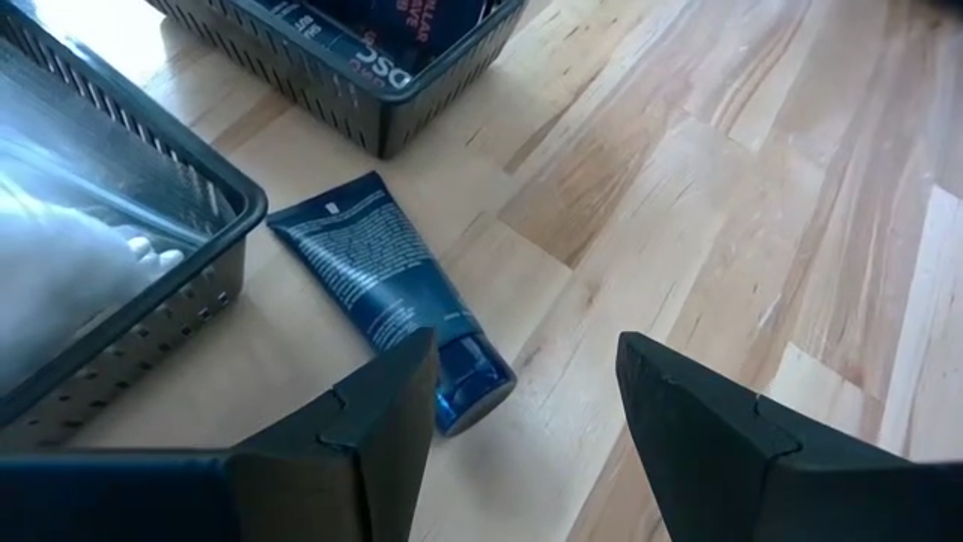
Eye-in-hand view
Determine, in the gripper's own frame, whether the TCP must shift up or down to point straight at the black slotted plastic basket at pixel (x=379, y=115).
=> Up.
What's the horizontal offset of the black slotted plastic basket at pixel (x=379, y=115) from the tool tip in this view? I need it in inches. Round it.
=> Left 2 inches.
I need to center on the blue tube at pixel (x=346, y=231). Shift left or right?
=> Left.
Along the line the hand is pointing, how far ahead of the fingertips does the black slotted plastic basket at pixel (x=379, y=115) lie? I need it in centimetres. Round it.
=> 7 centimetres.
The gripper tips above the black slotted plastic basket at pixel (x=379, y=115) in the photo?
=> No.
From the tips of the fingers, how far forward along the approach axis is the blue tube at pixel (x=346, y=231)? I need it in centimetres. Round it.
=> 7 centimetres.
